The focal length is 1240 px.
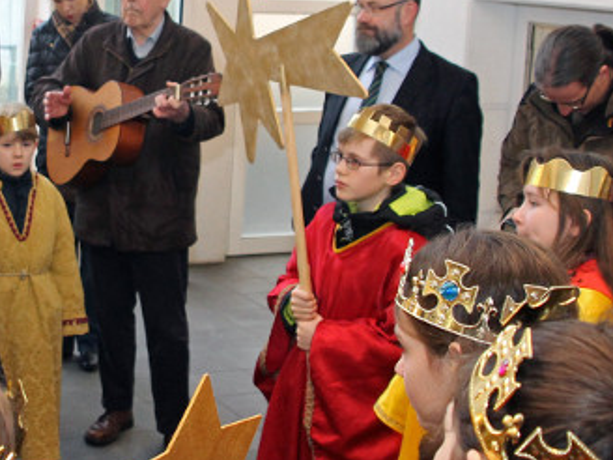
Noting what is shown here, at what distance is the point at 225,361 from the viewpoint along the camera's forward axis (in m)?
6.02

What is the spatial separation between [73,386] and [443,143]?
232 cm

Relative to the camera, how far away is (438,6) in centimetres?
659

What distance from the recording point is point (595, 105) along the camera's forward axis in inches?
178

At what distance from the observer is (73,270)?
4.49 m

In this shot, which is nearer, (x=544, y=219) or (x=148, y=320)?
(x=544, y=219)

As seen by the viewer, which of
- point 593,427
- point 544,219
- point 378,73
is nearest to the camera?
point 593,427

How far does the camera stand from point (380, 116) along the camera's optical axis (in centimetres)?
317

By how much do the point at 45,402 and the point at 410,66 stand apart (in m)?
1.73

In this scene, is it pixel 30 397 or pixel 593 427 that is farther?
pixel 30 397

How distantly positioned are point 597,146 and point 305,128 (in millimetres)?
3796

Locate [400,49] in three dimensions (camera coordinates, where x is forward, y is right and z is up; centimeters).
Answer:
(422, 31, 61)

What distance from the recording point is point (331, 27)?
2946 millimetres

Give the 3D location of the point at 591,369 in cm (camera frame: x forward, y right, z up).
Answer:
(137, 30, -14)

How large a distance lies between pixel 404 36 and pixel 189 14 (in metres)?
3.45

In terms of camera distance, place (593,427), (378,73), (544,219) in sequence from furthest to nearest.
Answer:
(378,73) > (544,219) > (593,427)

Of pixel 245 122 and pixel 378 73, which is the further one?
pixel 378 73

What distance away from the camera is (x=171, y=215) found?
4.69m

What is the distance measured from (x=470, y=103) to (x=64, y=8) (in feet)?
7.55

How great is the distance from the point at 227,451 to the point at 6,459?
70 cm

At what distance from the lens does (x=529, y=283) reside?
2.19m

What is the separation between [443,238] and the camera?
2246mm

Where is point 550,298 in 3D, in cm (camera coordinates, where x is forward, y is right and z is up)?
(209, 39, -11)
